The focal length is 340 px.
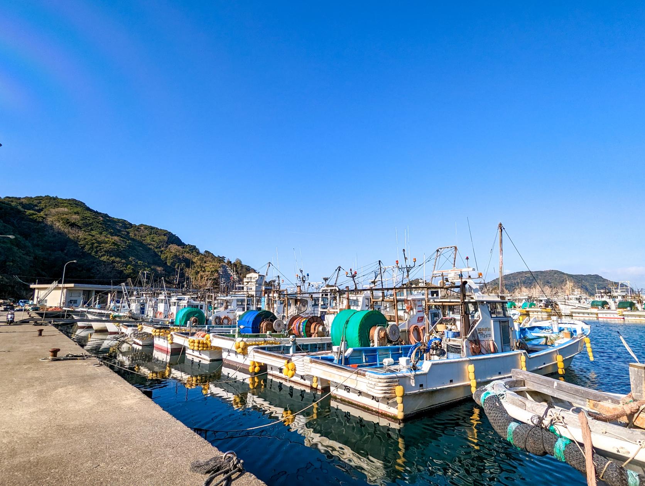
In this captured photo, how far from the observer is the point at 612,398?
27.0 feet

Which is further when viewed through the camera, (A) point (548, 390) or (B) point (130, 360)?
(B) point (130, 360)

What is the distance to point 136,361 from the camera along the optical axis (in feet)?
76.7

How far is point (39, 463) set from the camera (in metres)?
5.29

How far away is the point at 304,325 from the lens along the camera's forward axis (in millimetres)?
25234

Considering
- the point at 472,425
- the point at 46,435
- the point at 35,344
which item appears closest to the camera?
the point at 46,435

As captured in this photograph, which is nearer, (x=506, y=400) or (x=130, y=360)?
(x=506, y=400)

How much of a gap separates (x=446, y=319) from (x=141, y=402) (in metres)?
14.4

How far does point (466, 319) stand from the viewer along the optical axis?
49.7ft

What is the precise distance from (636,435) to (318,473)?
6507 millimetres

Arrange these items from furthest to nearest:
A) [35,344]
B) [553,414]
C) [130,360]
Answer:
[130,360]
[35,344]
[553,414]

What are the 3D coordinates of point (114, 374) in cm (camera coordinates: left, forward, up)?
(710, 1178, -450)

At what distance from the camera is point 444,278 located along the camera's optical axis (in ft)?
79.5

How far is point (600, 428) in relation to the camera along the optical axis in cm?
679

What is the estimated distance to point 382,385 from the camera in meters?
11.1

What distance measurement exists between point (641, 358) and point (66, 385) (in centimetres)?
3472

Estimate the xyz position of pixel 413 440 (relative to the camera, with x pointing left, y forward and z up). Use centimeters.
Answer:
(-271, 1026, -588)

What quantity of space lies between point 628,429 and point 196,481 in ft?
25.5

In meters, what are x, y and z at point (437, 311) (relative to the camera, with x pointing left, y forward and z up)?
(-6.96, 20.89, -4.16)

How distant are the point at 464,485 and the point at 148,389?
14.1m

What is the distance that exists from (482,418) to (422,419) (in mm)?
2118

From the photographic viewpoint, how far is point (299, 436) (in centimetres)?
1052
